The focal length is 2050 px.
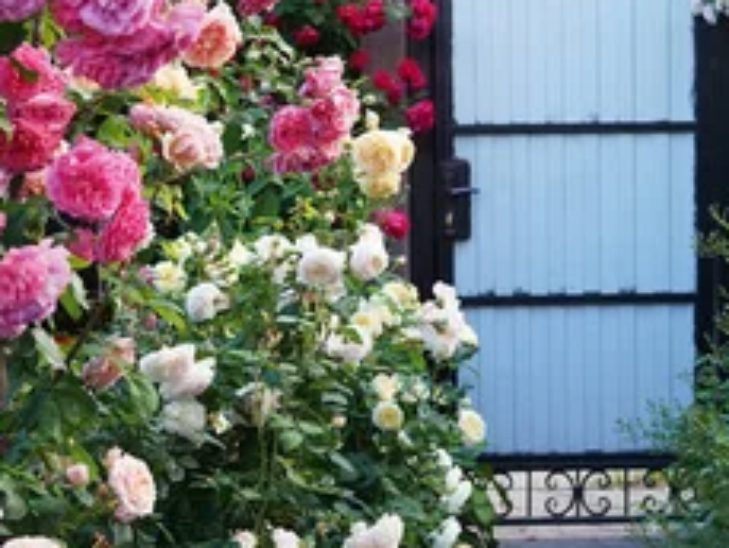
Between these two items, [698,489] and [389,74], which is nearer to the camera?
[698,489]

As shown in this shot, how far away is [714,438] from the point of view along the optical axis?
14.3 feet

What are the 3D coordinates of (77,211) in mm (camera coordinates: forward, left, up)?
(2433, 339, 74)

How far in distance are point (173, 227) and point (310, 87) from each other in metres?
2.34

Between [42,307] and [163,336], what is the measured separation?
1364 mm

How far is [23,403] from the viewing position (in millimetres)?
2636

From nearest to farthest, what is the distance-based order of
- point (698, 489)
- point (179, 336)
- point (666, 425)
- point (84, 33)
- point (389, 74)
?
point (84, 33)
point (179, 336)
point (698, 489)
point (666, 425)
point (389, 74)

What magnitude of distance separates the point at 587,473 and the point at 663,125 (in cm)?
118

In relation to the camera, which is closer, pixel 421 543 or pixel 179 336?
pixel 179 336

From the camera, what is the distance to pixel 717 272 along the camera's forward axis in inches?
263

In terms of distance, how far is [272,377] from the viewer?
12.0ft

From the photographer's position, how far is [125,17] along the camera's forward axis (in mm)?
2182

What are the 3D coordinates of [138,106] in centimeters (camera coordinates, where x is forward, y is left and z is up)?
(281, 31, 23)

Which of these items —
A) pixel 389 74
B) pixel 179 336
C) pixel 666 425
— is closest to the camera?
pixel 179 336

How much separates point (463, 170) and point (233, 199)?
147 cm

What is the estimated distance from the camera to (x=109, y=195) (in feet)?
7.98

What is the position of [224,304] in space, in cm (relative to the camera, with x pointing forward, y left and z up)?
(388, 26, -6)

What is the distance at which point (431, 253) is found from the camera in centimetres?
669

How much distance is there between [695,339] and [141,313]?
339 cm

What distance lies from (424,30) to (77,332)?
382 cm

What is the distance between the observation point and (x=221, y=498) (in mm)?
3581

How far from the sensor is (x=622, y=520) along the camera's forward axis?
6846mm
